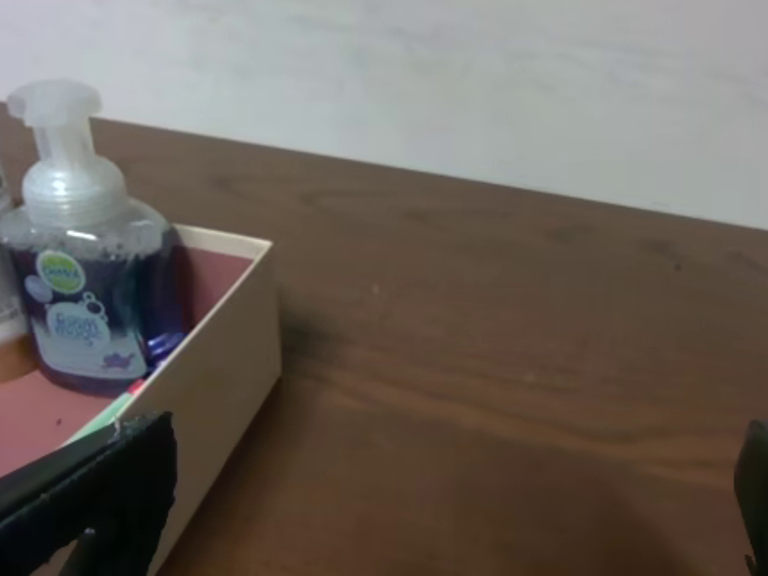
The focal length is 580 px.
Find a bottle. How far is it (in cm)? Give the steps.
Pixel: (86, 238)
Edges: (34, 83), (134, 378)
Apparent size = √((134 − 34)² + (378 − 83)²) = 311 px
Real size ≈ 15.1 cm
Distance from the camera = focal length × real size ÷ apparent size = 580 × 15.1 ÷ 311 = 28.2 cm
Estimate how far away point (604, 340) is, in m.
0.408
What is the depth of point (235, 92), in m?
0.638
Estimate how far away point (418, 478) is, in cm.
29.5
